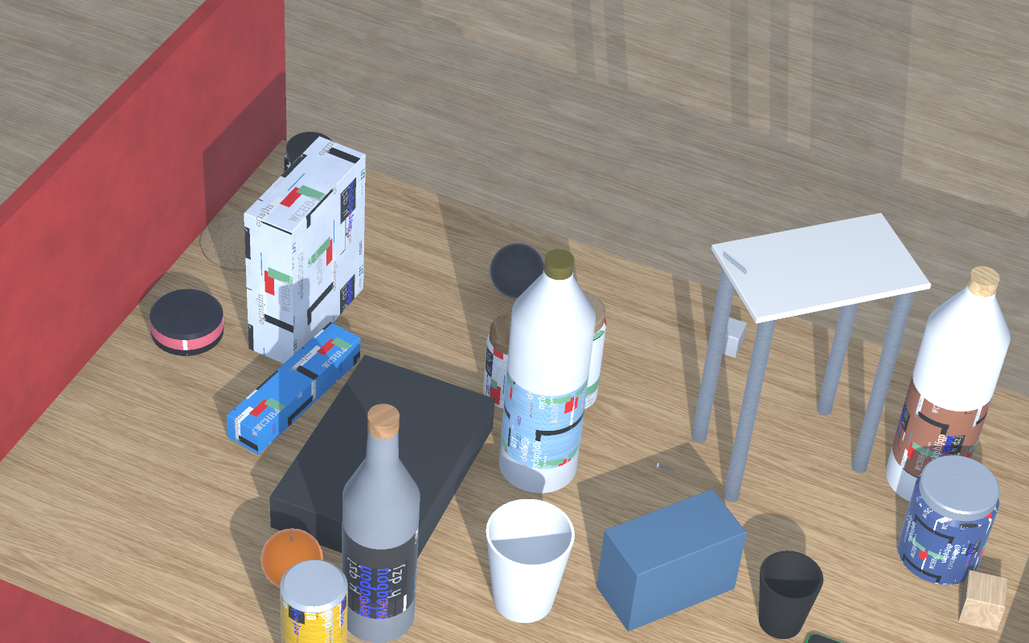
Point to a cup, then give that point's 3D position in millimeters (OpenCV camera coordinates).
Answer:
(529, 544), at (16, 234, 2171)

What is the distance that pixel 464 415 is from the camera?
2.30m

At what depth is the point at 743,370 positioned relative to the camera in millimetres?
2446

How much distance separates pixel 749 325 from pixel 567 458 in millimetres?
360

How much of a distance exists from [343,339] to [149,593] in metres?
0.40

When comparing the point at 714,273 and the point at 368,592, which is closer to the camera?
the point at 368,592

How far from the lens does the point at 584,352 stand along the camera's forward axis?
84.98 inches

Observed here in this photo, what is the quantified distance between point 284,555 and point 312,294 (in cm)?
36.3

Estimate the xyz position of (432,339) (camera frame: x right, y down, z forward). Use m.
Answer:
(-0.097, 0.021, 2.452)

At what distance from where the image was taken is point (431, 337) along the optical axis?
8.052ft

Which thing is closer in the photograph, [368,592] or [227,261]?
[368,592]

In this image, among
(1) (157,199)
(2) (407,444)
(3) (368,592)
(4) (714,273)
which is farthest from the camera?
(4) (714,273)

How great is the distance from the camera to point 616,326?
2.49 m

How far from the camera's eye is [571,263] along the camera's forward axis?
2.10 m

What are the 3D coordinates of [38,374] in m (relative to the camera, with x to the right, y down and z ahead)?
(-0.527, 0.058, 2.285)

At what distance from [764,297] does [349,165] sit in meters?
0.52

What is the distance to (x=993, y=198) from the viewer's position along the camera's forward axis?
372.4cm

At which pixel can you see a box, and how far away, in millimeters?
(426, 448), 2256 millimeters

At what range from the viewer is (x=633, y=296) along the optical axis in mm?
2528
